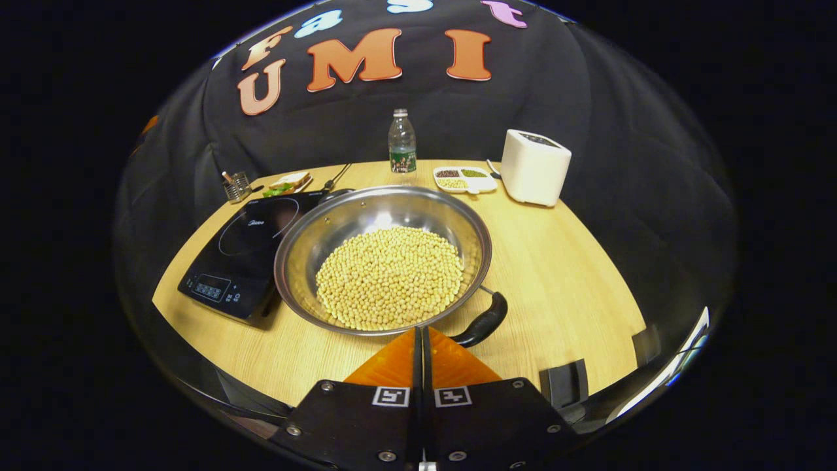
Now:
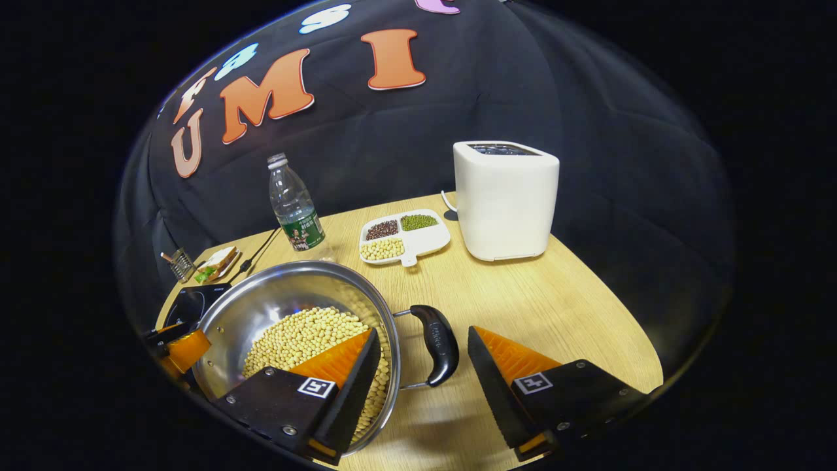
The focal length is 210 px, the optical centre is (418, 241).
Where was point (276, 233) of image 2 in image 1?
[348, 166]
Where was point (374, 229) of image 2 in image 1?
[442, 172]
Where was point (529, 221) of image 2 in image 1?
[549, 185]
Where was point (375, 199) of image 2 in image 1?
[436, 156]
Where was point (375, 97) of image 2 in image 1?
[449, 82]
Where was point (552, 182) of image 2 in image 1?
[565, 166]
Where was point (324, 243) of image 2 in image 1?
[414, 173]
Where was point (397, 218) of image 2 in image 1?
[458, 169]
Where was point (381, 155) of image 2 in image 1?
[446, 125]
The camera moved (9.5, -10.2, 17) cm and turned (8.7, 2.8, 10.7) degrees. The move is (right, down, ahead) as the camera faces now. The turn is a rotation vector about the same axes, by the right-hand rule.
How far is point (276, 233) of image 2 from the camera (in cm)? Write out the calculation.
In image 1: (348, 166)
Lens distortion: too large to triangulate
Estimated depth ≈ 50.1 cm
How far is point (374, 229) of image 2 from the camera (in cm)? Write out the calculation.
In image 1: (442, 172)
Lens distortion: too large to triangulate
Estimated depth ≈ 40.4 cm
